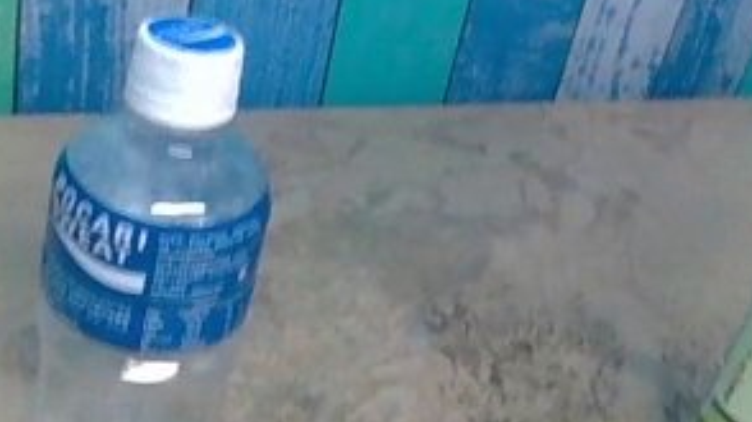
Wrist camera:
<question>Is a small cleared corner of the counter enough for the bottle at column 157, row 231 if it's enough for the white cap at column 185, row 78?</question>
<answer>no</answer>
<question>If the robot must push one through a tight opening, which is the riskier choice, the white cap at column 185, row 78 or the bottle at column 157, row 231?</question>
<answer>the bottle</answer>
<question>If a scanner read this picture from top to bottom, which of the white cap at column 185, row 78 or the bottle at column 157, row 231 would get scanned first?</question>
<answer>the white cap</answer>
